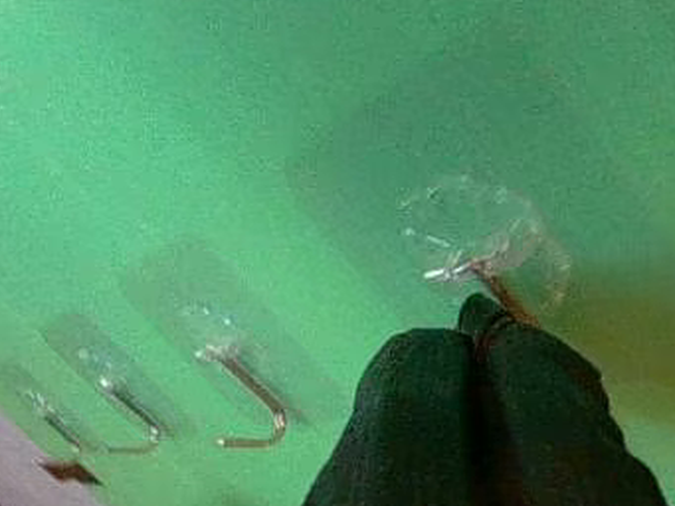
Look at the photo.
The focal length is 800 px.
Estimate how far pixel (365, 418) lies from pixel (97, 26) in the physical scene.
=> ~8.1 centimeters
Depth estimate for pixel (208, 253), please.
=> ~15.9 centimeters
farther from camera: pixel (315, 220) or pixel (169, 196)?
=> Pixel (169, 196)
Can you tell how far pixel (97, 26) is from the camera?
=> ~12.7 centimeters
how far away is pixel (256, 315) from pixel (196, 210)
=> ~2.7 centimeters
